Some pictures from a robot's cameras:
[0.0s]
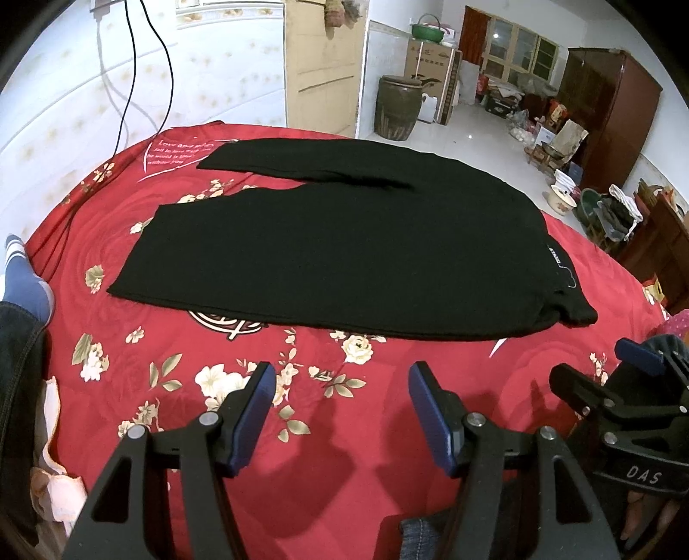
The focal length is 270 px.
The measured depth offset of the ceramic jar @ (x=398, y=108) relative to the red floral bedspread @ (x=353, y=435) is 131 centimeters.
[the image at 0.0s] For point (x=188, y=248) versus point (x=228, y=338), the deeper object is point (x=188, y=248).
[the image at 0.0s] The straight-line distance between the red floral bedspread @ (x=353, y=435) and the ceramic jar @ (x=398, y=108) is 197 centimeters.
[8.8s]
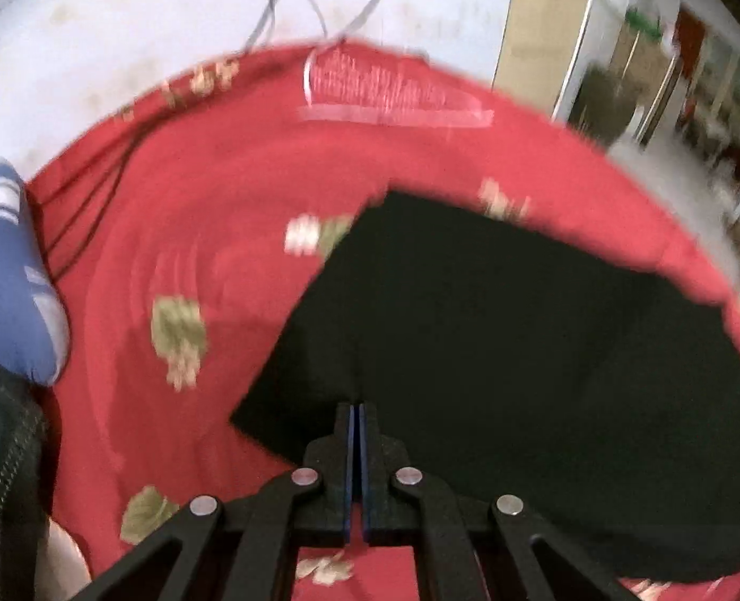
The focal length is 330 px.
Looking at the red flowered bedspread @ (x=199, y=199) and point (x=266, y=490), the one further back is the red flowered bedspread @ (x=199, y=199).
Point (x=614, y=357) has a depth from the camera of 16 centimeters.
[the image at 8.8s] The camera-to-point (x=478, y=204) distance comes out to 21 centimeters.
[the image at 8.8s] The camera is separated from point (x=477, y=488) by 13 centimeters.
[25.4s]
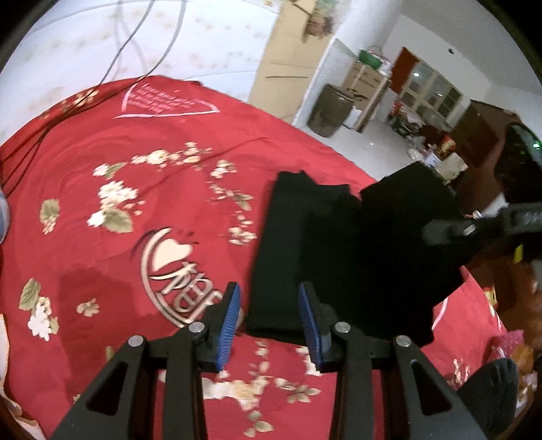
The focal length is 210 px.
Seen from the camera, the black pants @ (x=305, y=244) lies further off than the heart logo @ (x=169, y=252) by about 4 centimeters.
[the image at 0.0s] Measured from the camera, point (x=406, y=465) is 17 centimeters away.
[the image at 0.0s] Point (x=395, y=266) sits 25 centimeters from the camera.
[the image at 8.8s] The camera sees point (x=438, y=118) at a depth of 27 centimeters.
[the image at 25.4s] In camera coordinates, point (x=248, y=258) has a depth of 21 centimeters.
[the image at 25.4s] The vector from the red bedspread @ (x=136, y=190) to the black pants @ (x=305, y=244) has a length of 20 centimeters.
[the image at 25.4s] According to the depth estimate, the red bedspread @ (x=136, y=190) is 20 centimeters from the camera.
